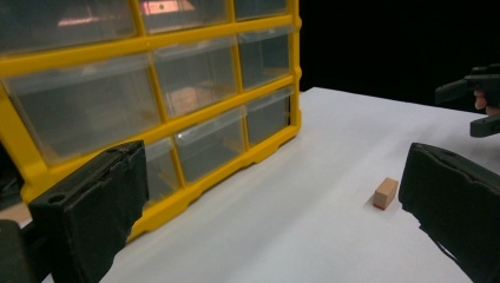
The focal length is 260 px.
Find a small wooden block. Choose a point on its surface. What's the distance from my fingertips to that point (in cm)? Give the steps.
Where the fingertips would meet: pixel (271, 158), depth ~ 11.4 cm
Small wooden block: pixel (386, 191), depth ~ 30.7 cm
Ahead = object depth - fingertip depth = 30.7 - 11.4 = 19.3 cm
Right of the fingertips ~ 15.4 cm
Down from the fingertips ~ 5.2 cm
Total distance = sqrt(ahead**2 + right**2 + down**2) = sqrt(19.3**2 + 15.4**2 + 5.2**2) = 25.2 cm
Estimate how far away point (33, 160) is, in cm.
21.4
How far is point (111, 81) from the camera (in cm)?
24.9
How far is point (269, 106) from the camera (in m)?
0.43
